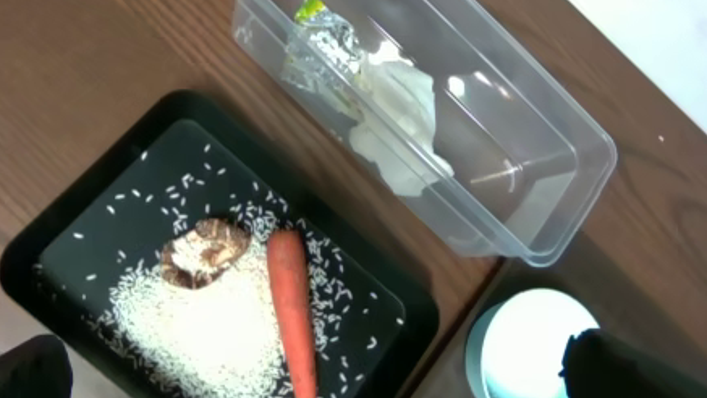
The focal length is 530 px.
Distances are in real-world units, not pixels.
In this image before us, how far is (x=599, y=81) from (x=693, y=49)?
0.089 metres

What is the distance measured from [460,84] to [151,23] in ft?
0.898

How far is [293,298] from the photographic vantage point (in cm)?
38.8

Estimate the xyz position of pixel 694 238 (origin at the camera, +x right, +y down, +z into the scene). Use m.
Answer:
(0.355, 0.041, 0.571)

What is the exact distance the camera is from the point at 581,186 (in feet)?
1.398

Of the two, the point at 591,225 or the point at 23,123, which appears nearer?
the point at 23,123

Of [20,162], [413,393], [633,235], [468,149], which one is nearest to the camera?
[20,162]

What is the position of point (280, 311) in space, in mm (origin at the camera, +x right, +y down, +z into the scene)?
(-54, 82, 389)

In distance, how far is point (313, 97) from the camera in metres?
0.427

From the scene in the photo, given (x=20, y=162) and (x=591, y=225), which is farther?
(x=591, y=225)

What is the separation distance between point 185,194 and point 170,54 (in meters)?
0.119

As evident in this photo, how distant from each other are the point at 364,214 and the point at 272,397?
0.161 metres

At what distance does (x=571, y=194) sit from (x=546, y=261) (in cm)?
7.3

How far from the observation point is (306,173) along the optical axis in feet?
1.443

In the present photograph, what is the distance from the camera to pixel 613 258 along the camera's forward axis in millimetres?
530

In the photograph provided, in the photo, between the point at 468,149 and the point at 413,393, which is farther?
the point at 468,149

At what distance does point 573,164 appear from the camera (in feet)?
1.481

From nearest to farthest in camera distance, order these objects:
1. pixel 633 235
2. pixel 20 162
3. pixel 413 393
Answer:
pixel 20 162 → pixel 413 393 → pixel 633 235

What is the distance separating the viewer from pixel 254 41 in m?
0.415

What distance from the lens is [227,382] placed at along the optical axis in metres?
0.385

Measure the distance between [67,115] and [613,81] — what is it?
21.17 inches

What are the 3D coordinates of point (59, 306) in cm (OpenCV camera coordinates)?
(-20.6, 7.5, 35.6)

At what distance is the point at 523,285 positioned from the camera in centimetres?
48.7
